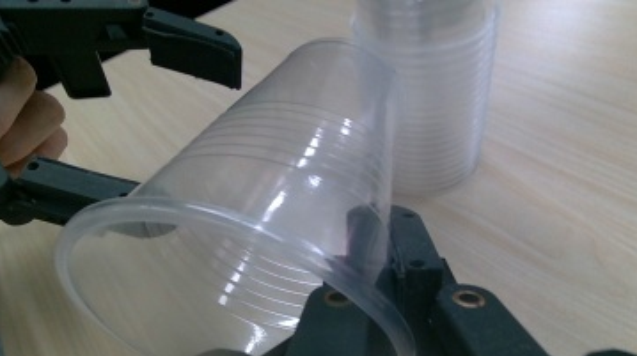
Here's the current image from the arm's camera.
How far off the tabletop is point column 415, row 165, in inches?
Approximately 0.9 inches
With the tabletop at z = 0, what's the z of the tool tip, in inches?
Approximately 3.3 inches
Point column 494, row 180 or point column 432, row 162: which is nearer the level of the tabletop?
Point column 494, row 180
